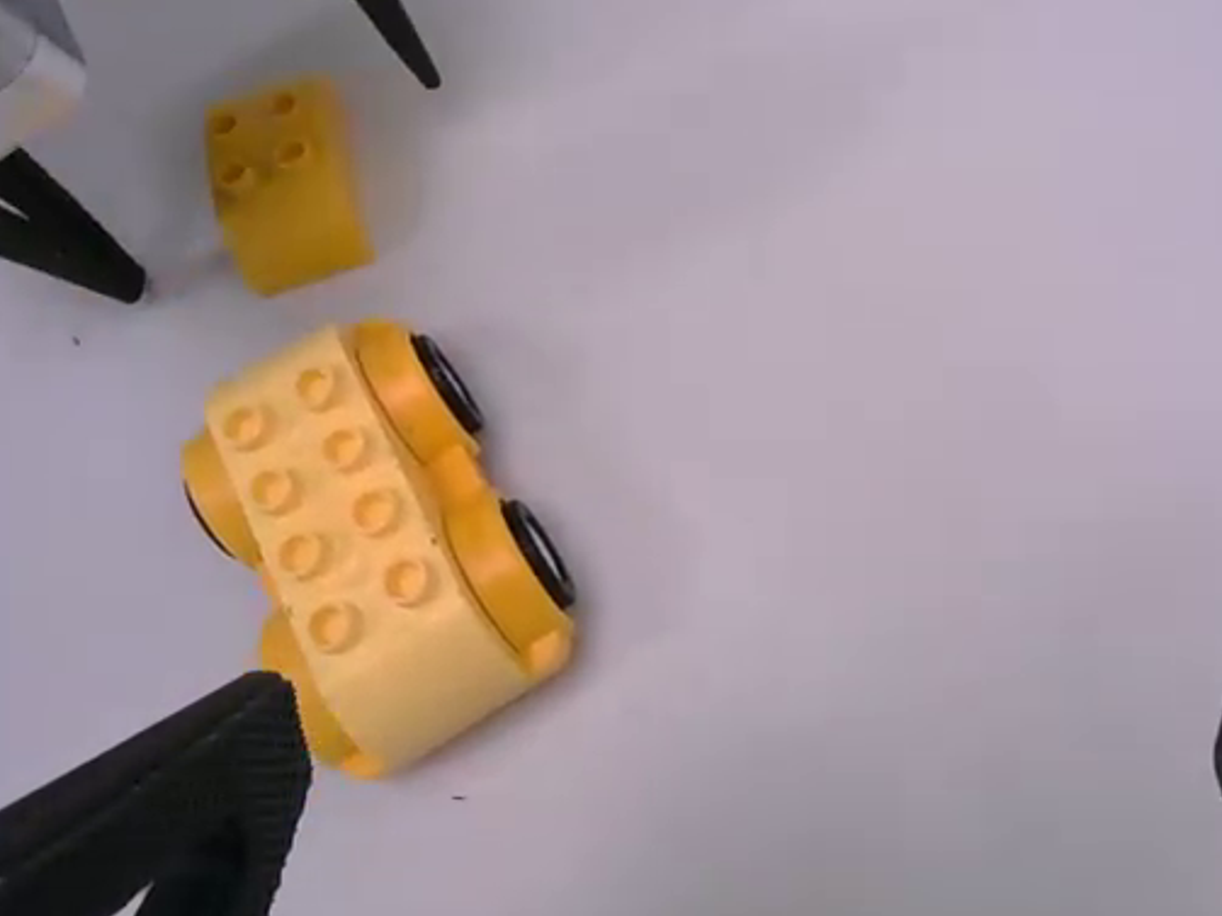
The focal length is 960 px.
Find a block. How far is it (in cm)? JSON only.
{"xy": [280, 178], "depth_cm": 24.2}
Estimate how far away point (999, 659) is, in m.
0.21
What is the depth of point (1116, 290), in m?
0.24
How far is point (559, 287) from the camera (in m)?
0.25
